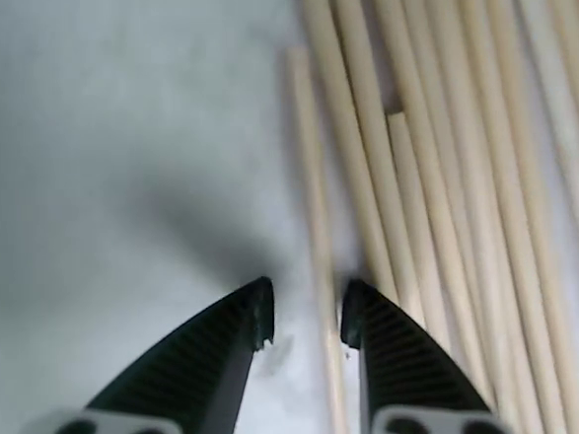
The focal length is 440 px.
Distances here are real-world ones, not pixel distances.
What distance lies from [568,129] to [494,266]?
4.7 cm

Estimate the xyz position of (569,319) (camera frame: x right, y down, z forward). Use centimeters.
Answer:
(9.2, 3.4, 14.6)

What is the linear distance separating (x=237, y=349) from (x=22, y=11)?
108 mm

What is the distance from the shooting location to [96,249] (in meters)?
0.140

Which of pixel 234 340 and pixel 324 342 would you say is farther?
pixel 324 342

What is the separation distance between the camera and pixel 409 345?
0.102m

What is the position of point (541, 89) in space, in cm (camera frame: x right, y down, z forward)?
(7.8, -4.0, 13.8)

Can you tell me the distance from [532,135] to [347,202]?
60 mm

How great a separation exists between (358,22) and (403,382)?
0.321 feet

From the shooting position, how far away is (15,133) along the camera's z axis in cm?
13.0

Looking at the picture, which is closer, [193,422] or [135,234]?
[193,422]

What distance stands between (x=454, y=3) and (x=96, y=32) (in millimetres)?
103

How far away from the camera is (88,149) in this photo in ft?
0.433

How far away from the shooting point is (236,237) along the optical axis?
141 millimetres

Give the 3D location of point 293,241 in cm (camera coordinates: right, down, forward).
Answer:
(0.1, 0.8, 14.2)

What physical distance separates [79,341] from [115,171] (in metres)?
0.061

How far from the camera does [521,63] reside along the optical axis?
0.442 ft

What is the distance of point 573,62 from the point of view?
13.3 centimetres

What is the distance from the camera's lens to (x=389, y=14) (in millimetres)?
129

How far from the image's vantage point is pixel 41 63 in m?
0.126
